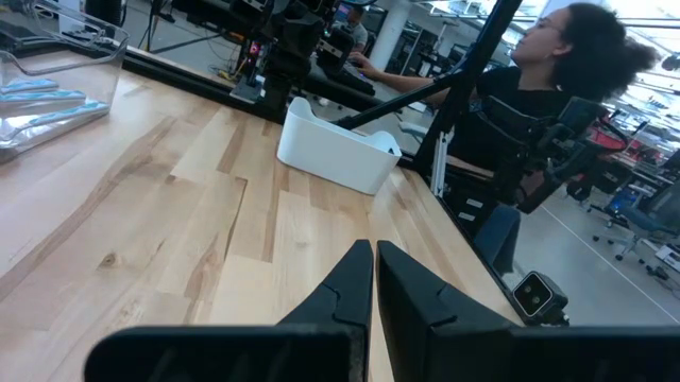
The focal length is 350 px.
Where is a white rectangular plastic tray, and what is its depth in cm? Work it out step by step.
Position in the image: (339, 149)
Edges: (283, 127), (391, 170)
Size in the image = √((391 - 283)² + (170 - 127)²) = 116 px
Physical size ≈ 18.2 cm
Distance = focal length × physical size / size in the image = 350 × 18.2 / 116 = 54.9 cm
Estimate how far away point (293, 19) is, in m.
0.525
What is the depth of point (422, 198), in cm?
66.8
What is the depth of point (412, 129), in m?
0.836
